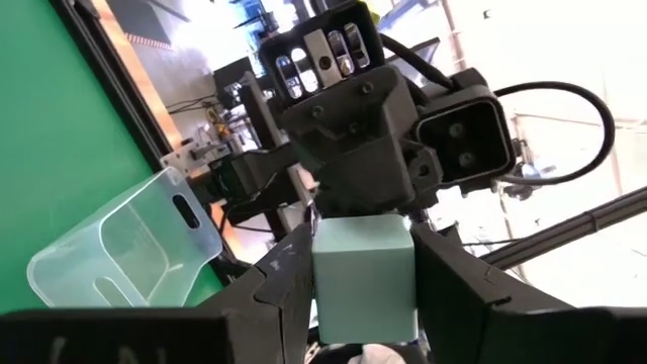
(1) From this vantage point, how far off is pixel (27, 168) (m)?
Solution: Around 0.316 m.
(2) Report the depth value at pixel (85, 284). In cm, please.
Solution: I'd estimate 28.4 cm.
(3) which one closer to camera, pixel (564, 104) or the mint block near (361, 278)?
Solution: Pretty sure it's the mint block near (361, 278).
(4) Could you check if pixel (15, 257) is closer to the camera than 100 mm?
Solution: Nope
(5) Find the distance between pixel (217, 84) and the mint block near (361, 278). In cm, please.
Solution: Just about 405.5 cm.
